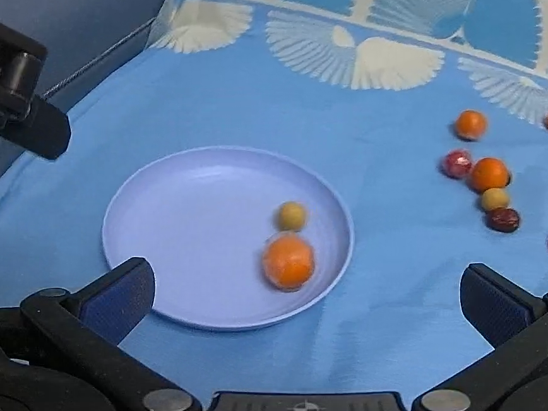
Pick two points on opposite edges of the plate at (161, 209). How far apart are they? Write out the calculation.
Physical size ≈ 19.7 cm
Opposite edges: (101, 227), (352, 249)
Size in the image = sqrt((352 - 101)^2 + (249 - 227)^2) = 252 px
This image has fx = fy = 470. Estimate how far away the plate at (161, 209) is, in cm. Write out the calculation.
Distance = focal length * physical size / size in the image = 470 * 19.7 / 252 = 36.7 cm
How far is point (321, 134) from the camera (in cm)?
52.2
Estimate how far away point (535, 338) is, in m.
0.072
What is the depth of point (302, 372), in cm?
28.8
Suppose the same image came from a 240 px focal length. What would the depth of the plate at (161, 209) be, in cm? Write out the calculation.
Distance = focal length * physical size / size in the image = 240 * 19.7 / 252 = 18.8 cm
